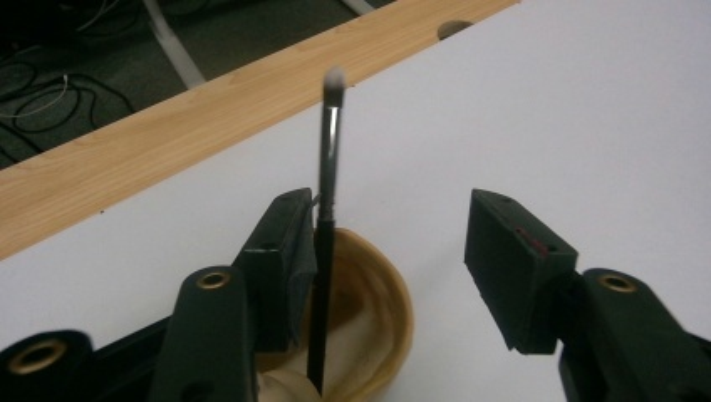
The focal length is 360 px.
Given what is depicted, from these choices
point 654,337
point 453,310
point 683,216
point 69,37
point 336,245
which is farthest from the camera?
point 69,37

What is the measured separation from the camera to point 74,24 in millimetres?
1362

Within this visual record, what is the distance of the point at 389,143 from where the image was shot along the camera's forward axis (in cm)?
26.3

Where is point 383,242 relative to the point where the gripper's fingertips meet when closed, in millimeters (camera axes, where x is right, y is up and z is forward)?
(7, -19, 110)

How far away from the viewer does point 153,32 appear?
1.368 metres

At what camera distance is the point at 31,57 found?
130.1cm

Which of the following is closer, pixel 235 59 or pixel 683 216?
pixel 683 216

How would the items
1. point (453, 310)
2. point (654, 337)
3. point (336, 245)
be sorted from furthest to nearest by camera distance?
point (453, 310) → point (336, 245) → point (654, 337)

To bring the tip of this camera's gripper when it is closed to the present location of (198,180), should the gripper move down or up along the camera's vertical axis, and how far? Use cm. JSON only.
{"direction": "up", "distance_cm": 2.1}

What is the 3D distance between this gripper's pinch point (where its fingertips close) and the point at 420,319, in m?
0.108

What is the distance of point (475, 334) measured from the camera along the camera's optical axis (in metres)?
0.195

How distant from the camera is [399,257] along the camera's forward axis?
218mm

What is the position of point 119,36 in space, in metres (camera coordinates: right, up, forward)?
(-0.897, 0.632, 1.379)

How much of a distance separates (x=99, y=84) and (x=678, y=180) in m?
1.536

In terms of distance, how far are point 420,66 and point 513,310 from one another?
26.7cm

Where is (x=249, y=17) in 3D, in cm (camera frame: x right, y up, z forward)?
(-42.2, 73.6, 145.0)

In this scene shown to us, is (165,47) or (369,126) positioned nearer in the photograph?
(369,126)

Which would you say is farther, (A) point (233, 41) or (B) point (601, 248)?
(A) point (233, 41)

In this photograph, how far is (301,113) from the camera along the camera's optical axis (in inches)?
10.93

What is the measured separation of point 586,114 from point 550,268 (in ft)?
0.864

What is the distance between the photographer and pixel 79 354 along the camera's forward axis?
56 mm

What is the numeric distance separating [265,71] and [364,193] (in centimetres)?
17.0

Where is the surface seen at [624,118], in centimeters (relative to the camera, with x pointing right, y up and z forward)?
(20.9, 6.4, 27.8)

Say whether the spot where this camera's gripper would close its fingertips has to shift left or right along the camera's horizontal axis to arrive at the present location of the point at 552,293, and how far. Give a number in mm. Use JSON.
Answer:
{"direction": "right", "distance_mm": 29}

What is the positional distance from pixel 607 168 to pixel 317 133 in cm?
20.7

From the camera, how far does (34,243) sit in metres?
0.220

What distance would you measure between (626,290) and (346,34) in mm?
353
